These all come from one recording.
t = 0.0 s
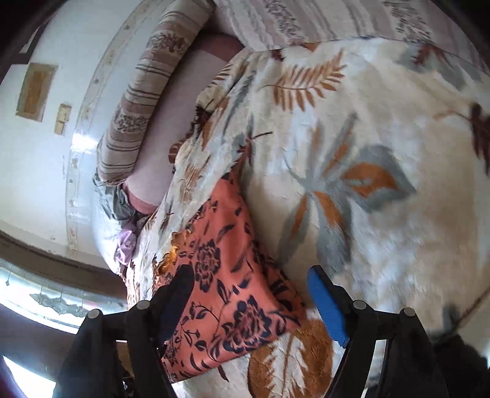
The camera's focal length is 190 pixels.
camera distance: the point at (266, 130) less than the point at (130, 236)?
yes

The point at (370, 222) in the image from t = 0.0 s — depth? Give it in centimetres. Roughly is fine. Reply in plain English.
The point at (370, 222) in the image from t = 0.0 s has a depth from the camera of 12 centimetres.

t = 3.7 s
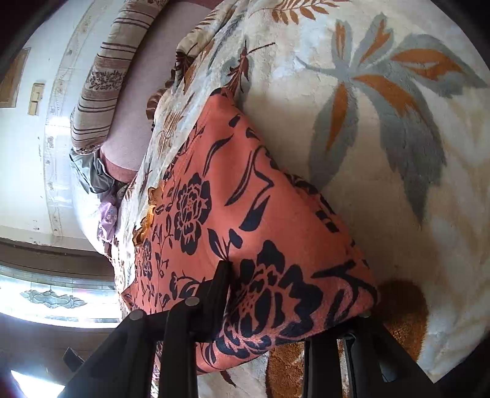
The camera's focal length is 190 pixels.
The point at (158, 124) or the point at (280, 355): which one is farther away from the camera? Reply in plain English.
As for the point at (158, 124) and the point at (280, 355), the farther away is the point at (158, 124).

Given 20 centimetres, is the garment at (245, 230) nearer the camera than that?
yes

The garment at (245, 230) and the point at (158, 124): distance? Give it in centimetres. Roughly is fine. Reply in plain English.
As the crow flies, the garment at (245, 230) to the point at (158, 124) is 51 centimetres.

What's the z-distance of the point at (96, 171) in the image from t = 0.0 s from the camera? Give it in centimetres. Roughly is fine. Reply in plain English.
The picture puts the point at (96, 171) in the image from t = 0.0 s at a depth of 73 centimetres.

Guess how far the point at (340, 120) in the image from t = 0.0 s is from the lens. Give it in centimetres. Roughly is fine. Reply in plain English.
Along the camera's viewing axis, the point at (340, 120) in the image from t = 0.0 s is 16 centimetres out.

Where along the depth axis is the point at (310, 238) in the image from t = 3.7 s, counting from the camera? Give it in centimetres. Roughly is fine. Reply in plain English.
Along the camera's viewing axis, the point at (310, 238) in the image from t = 3.7 s is 7 centimetres out.

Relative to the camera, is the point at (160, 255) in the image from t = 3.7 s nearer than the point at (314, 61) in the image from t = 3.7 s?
no

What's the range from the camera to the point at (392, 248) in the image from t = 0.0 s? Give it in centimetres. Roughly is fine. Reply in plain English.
The picture puts the point at (392, 248) in the image from t = 0.0 s at a depth of 10 centimetres.

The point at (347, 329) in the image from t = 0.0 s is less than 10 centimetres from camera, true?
yes

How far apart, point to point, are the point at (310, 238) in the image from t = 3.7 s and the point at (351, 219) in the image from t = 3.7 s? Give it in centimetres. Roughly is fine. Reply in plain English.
In the real scene, the point at (310, 238) in the image from t = 3.7 s and the point at (351, 219) in the image from t = 3.7 s are separated by 3 centimetres, point to point.

